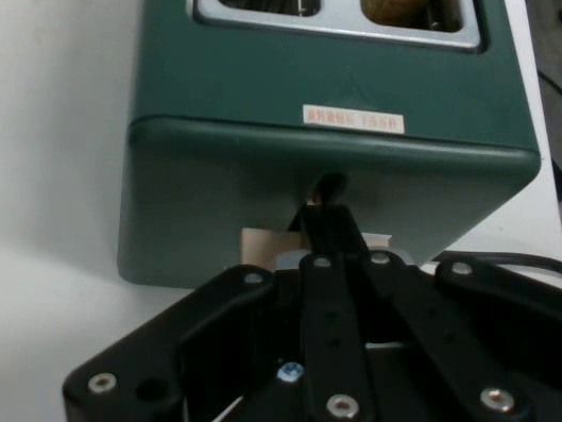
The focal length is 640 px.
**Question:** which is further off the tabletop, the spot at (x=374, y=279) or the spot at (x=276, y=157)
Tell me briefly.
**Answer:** It's the spot at (x=374, y=279).

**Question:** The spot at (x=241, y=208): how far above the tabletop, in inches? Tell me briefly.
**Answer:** It's 5 inches up.

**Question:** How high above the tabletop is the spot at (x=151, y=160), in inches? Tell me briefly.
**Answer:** It's 6 inches up.

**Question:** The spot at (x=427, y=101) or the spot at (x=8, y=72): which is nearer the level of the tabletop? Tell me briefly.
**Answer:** The spot at (x=8, y=72) is lower.

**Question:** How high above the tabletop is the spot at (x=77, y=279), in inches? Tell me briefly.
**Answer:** It's 0 inches up.

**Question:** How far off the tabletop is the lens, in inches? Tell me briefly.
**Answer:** It's 13 inches up.

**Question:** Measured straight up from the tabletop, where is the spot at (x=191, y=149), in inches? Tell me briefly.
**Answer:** Its height is 6 inches.

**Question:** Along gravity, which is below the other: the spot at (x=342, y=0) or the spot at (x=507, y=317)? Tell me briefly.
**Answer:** The spot at (x=342, y=0) is lower.

